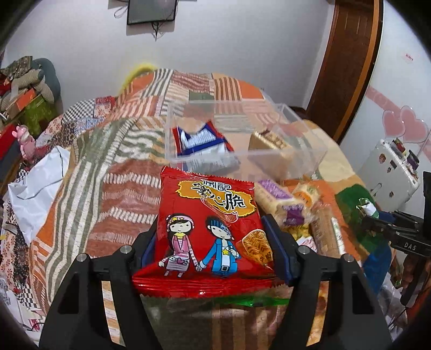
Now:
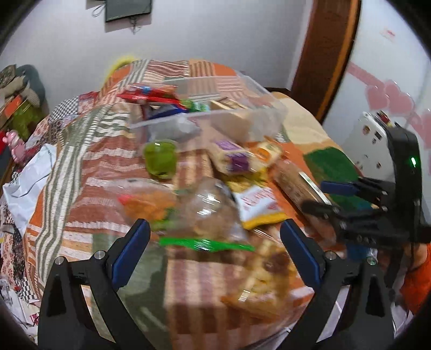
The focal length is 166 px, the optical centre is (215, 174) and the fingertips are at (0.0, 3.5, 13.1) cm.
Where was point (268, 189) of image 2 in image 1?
[310, 239]
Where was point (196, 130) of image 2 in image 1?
[235, 164]
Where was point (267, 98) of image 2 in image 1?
[298, 126]
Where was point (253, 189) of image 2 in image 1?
[300, 241]
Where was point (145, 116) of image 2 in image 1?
[181, 144]
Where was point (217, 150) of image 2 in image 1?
[269, 198]
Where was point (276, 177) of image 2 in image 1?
[314, 222]
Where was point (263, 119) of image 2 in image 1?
[304, 159]
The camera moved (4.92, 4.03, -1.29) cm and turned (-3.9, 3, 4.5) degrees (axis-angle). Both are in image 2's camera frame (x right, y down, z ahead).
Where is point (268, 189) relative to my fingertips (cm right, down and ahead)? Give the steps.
Same point in image 1: (310, 239)
Lens distortion: too large to triangulate
Estimated depth ≈ 18.6 cm
Right of the camera ≈ 6.1 cm
Down from the camera ≈ 1.8 cm
Offset = (right, down, depth) − fingertips = (6.1, 1.8, 18.6) − (0.0, 3.5, 13.1) = (6.1, -1.7, 5.5) cm
Between the fingers? no
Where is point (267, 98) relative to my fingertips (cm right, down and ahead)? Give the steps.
Same point in image 1: (298, 126)
Lens distortion: too large to triangulate
Estimated depth ≈ 28.8 cm
Right of the camera ≈ 10.0 cm
Down from the camera ≈ -14.8 cm
Offset = (right, down, depth) − fingertips = (10.0, -14.8, 28.8) − (0.0, 3.5, 13.1) = (10.0, -18.3, 15.7) cm
Between the fingers? no
